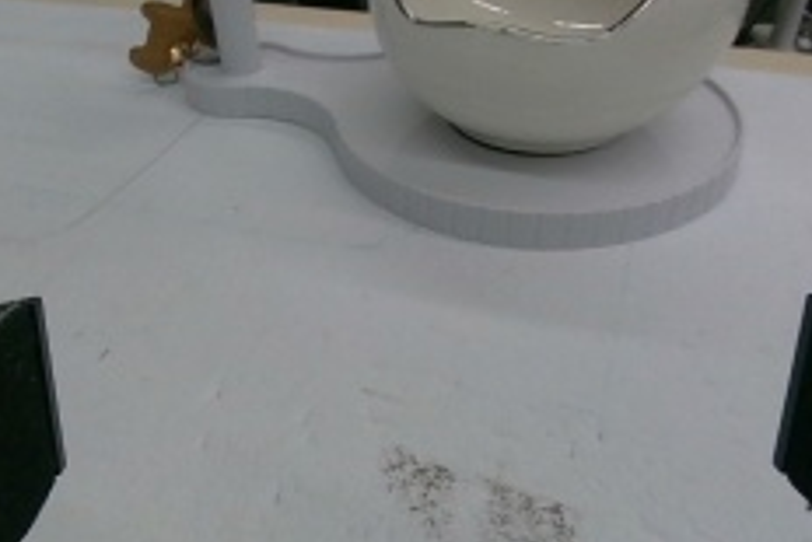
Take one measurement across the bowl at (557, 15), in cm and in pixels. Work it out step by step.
Actual size ~ 12.3 cm
Edges: (376, 15), (740, 15)
Apparent size = 740 - 376 = 364 px
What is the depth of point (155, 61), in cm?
39.0
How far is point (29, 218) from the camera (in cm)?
30.5
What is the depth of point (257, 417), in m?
0.216
